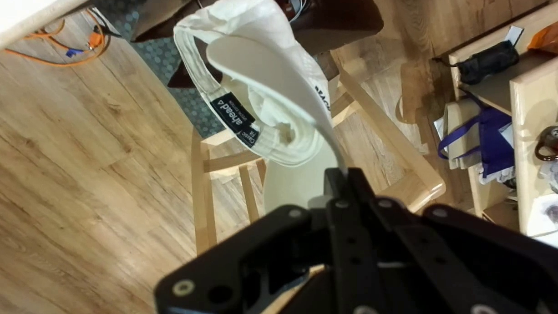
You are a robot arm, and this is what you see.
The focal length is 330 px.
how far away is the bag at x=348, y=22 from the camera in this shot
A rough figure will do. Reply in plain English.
Looking through the camera, the bag at x=348, y=22 is about 482 millimetres away.

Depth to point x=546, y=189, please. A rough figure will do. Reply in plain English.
Along the camera's viewing axis, point x=546, y=189 is 1255 millimetres out.

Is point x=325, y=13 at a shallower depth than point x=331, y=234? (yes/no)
no

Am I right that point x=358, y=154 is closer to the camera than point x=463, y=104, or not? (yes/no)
no

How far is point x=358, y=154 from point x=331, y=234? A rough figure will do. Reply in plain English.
The segment joining point x=358, y=154 and point x=331, y=234 has a length of 1555 millimetres.

